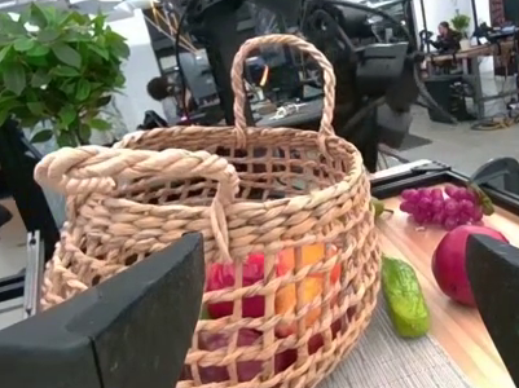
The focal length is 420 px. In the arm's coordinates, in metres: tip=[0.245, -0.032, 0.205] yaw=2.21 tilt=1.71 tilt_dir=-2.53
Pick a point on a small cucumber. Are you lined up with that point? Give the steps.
Small cucumber: pixel (405, 298)
Going straight down, the gripper lands: below the image
Error right in the image ~ 0.050 m
Error up in the image ~ 0.265 m
Image right, in the arm's axes = (cos(yaw), sin(yaw)) = (cos(2.21), sin(2.21)) = (-0.597, 0.803)
Image up, in the arm's axes = (-sin(yaw), cos(yaw)) = (-0.803, -0.597)
Move = error right * image right + error up * image up = 0.050 * (-0.597, 0.803) + 0.265 * (-0.803, -0.597) = (-0.243, -0.118) m
Target = tip + move = (0.245, -0.032) + (-0.243, -0.118) = (0.002, -0.150) m
Distance to move = sqrt((-0.243)**2 + (-0.118)**2) = 0.270 m
Lined up (within 0.02 m)? 0.270 >= 0.02, so no
